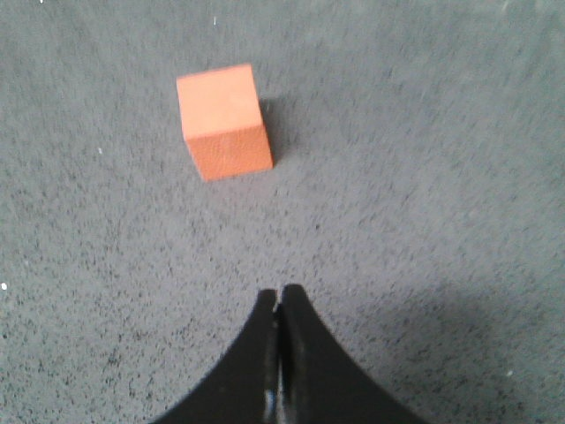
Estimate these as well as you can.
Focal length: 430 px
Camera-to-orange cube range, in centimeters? Somewhere near 31.3 cm.
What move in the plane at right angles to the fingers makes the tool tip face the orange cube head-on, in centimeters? About 4.4 cm left and 0.6 cm up.
